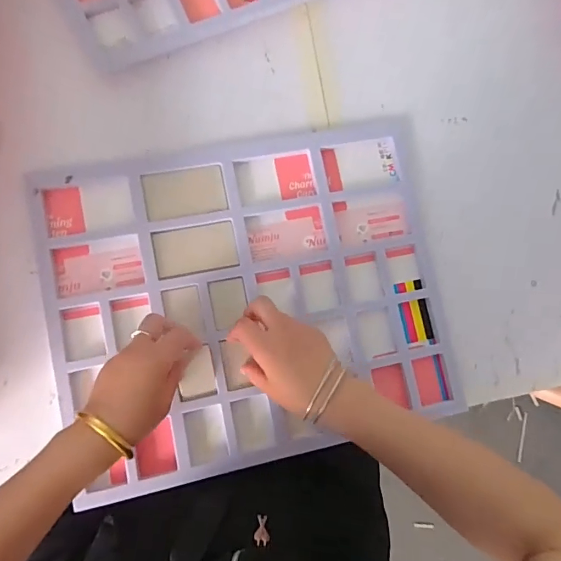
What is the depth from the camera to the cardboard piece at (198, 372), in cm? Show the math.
Edges: (202, 345), (202, 397)
Real span across the view ≈ 5.5 cm
Span in the image = 397 - 345 = 52 px
Focal length ≈ 440 px
Depth = focal length · real span / span in the image = 440 · 5.5 / 52 = 46.5 cm
